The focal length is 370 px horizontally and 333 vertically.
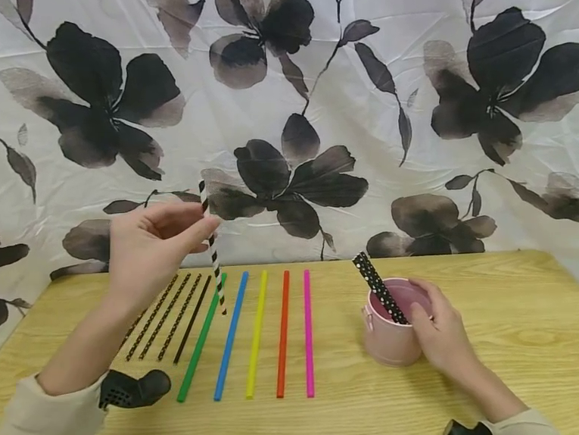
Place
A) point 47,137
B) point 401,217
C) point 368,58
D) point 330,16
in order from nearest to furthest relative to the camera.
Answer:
1. point 330,16
2. point 368,58
3. point 47,137
4. point 401,217

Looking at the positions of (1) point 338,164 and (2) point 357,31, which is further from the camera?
(1) point 338,164

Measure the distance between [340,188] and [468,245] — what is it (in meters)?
0.307

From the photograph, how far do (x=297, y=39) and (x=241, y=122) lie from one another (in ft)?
0.540

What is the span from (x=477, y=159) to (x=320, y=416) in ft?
1.711

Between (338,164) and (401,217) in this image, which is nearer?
(338,164)

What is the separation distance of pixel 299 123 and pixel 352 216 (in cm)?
23.1

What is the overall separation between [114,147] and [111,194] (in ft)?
0.349

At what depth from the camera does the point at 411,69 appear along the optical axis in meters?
0.544

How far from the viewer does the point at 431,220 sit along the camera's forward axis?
71.1 cm

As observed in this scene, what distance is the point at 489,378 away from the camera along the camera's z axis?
440 millimetres

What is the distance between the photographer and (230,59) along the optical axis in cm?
52.7

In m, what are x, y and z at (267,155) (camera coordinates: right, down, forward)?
(-0.037, -0.118, 0.623)

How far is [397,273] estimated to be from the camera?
2.409ft

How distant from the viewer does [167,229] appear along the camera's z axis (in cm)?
37.8

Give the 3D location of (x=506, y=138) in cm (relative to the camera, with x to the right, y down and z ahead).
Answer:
(34.2, -13.8, 55.9)

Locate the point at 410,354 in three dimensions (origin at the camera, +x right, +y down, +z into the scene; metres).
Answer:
(0.176, 0.221, 0.539)

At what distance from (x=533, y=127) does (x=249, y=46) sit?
443 mm

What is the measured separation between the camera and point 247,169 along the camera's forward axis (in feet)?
2.084

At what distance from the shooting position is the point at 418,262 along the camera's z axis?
0.751 meters

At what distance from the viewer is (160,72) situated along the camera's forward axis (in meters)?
0.528

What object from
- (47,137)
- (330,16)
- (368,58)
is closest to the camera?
(330,16)

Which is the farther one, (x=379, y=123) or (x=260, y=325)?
(x=260, y=325)
